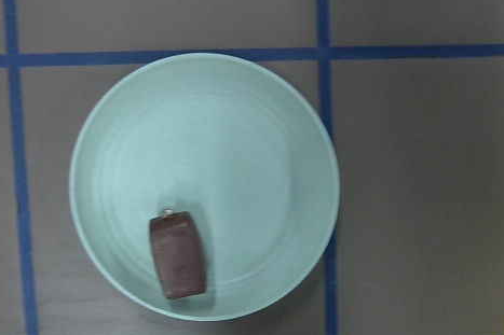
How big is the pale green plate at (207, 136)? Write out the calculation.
True size ≈ 20.0 cm
Edge pixels: (70, 186), (338, 186)
Apparent size = 338 - 70 = 268 px
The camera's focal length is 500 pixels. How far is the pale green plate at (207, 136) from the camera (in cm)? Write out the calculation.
Distance = focal length · true size / apparent size = 500 · 20.0 / 268 = 37.3 cm
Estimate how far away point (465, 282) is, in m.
0.41
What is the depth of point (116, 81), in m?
0.39
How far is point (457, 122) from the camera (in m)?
0.40
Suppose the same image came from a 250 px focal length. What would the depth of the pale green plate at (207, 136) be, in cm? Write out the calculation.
Distance = focal length · true size / apparent size = 250 · 20.0 / 268 = 18.7 cm
